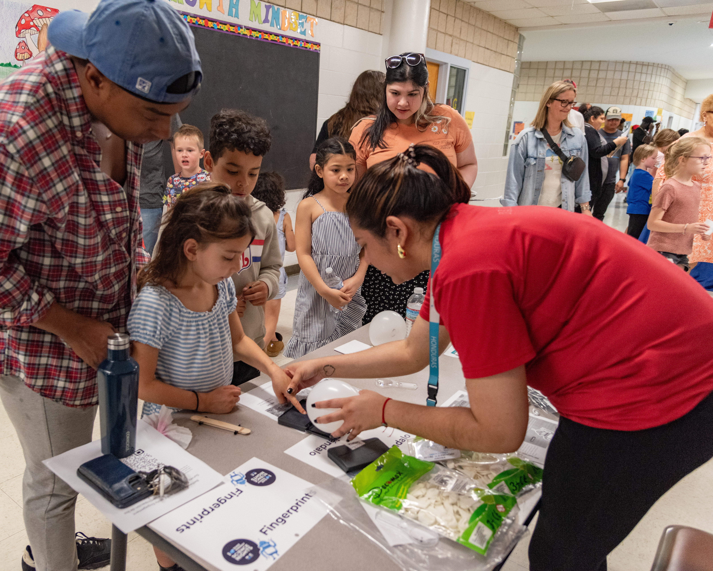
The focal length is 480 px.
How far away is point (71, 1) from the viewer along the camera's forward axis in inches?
107

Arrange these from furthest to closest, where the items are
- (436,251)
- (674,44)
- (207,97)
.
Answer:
(674,44), (207,97), (436,251)

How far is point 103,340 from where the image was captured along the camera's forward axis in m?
1.03

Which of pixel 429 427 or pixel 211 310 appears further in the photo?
pixel 211 310

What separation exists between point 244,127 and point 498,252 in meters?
1.15

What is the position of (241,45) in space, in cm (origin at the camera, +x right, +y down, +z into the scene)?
(-86, -181, 361)

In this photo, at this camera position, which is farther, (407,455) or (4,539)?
(4,539)

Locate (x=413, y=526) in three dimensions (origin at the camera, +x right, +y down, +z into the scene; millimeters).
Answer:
(104, 434, 866)

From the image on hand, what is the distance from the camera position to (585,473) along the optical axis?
2.87ft

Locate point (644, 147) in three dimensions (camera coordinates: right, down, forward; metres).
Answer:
(3.18, -1.52, 5.30)

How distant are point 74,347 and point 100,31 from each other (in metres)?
0.62

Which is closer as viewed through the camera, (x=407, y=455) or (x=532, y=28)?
(x=407, y=455)

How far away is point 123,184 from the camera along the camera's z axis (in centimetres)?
116

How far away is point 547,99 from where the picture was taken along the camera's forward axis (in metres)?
3.35

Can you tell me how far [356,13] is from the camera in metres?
4.50

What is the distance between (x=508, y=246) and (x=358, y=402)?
18.1 inches

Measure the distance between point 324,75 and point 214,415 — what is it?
12.7 ft

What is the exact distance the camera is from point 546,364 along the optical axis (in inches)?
34.8

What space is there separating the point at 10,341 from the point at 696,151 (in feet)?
11.5

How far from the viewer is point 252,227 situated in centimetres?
132

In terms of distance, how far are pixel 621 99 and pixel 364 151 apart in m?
12.5

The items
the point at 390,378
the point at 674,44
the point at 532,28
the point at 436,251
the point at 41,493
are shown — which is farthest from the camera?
the point at 674,44

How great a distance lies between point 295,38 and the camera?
3.98m
